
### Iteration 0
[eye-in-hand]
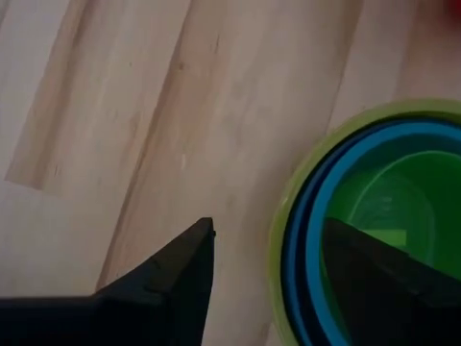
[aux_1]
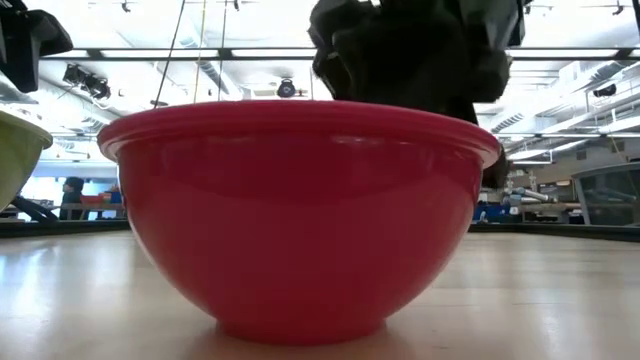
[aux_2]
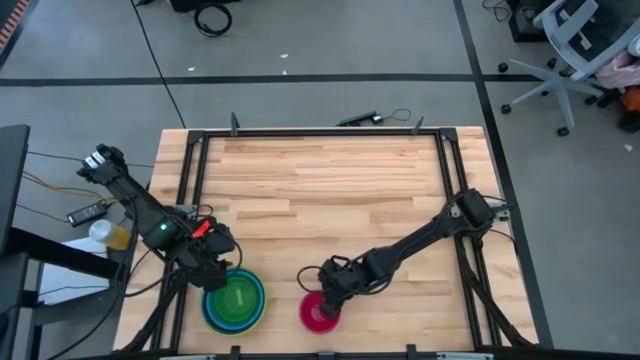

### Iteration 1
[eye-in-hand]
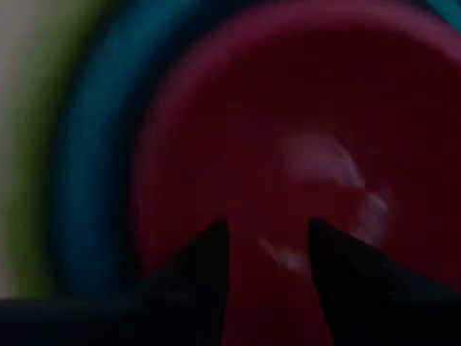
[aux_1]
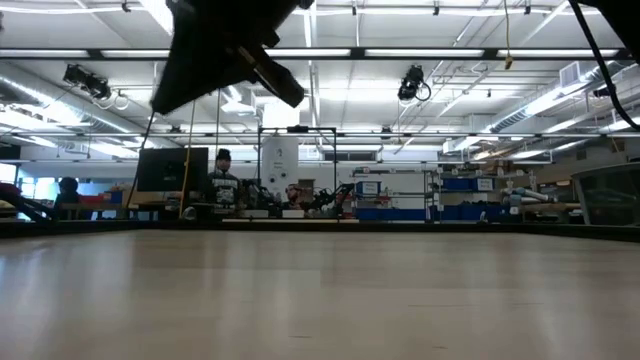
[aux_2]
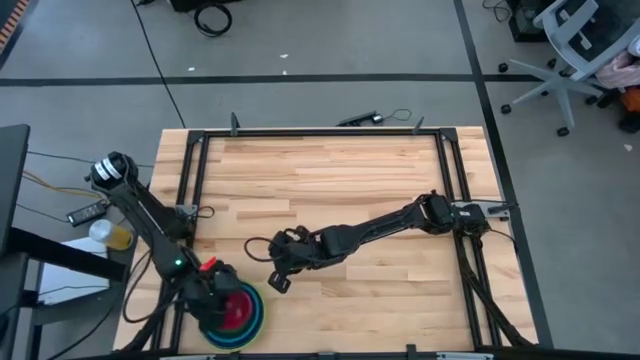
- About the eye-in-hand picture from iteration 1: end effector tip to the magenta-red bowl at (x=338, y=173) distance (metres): 0.062
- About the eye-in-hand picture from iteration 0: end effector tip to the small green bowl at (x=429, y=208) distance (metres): 0.165
